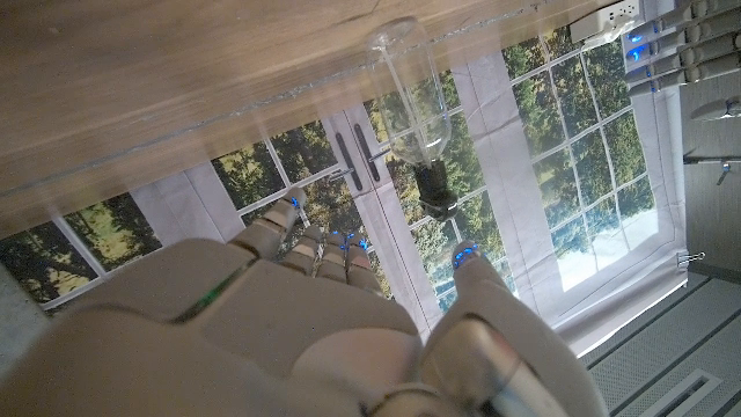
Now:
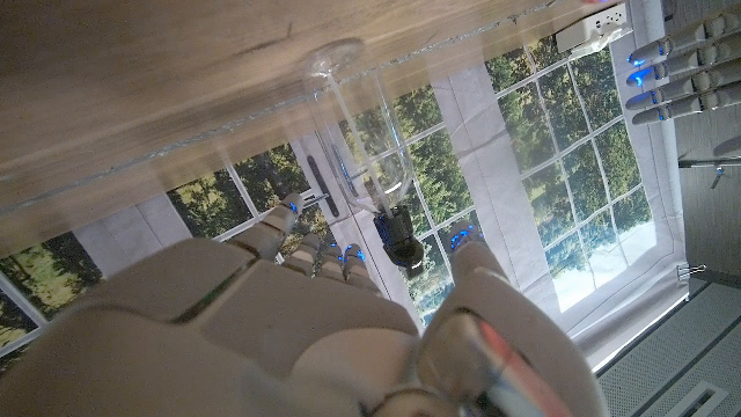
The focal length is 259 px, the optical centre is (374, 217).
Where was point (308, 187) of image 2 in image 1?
[336, 161]
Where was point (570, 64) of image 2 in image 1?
[582, 54]
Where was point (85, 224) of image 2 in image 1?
[140, 186]
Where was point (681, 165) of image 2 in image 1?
[687, 160]
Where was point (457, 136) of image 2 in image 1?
[473, 119]
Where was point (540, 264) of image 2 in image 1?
[545, 245]
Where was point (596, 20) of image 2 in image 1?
[610, 12]
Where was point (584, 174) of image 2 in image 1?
[591, 161]
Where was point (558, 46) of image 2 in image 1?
[572, 37]
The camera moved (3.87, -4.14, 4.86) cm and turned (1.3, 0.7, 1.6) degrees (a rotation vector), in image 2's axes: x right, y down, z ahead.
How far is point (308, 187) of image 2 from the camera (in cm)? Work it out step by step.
In image 1: (336, 161)
Lens distortion: small
Corrected for the turn = (336, 161) rotated by (-1.3, -0.7, -1.6) degrees = (331, 168)
Shift in x = 331 - 308 = 23 px
Pixels from centre = 331 - 374 = -43 px
Depth = (focal length * move right - pixels from centre * move ahead) / shift = (259 * 3.87 - (-43) * 4.86) / 23 = (1002.33 - (-208.98)) / 23 = 1211.31 / 23 = 52.7 cm
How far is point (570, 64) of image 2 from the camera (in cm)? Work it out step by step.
In image 1: (582, 54)
Lens distortion: small, but non-square pixels can throw off triangulation
Depth by eye ~ 66.6 cm
